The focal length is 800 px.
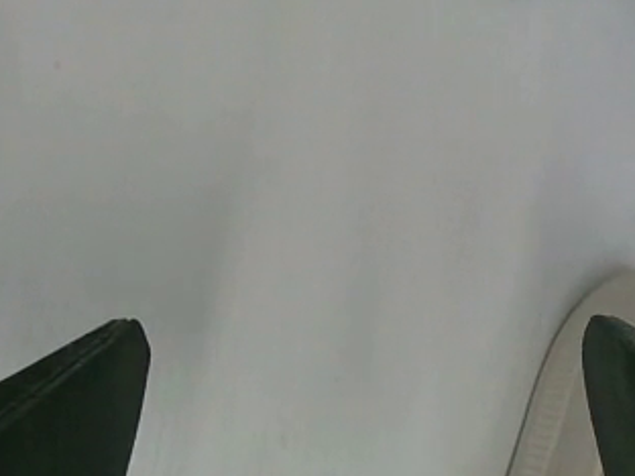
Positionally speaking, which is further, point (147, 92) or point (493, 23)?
point (493, 23)

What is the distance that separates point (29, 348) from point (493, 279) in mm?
212

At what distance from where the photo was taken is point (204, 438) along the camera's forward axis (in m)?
0.270

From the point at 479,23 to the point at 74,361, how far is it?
0.305 metres

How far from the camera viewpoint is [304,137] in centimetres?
30.6

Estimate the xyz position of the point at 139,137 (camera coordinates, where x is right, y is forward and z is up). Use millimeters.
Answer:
(-58, 264, 33)

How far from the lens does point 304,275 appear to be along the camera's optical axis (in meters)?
0.301

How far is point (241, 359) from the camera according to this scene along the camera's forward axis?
0.281 meters

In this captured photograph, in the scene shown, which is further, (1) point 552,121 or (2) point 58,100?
(1) point 552,121

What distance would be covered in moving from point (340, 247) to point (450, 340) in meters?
0.073

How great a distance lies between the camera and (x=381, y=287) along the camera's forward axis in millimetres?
324

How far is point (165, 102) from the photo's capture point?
0.889ft

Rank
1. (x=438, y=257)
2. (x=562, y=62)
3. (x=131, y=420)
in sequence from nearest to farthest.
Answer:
(x=131, y=420)
(x=438, y=257)
(x=562, y=62)

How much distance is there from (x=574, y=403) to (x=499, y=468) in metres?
0.046

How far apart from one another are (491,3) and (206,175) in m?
0.187

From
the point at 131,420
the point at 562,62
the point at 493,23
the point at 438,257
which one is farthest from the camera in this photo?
the point at 562,62

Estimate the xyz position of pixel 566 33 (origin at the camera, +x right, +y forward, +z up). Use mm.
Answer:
(135, 422, 111)

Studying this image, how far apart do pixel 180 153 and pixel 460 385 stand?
163 millimetres

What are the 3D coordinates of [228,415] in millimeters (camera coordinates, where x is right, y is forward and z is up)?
(-30, 276, -61)

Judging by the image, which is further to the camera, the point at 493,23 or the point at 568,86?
the point at 568,86

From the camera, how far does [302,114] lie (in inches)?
12.06

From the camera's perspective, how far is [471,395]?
1.157ft

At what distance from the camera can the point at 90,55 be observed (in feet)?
0.840
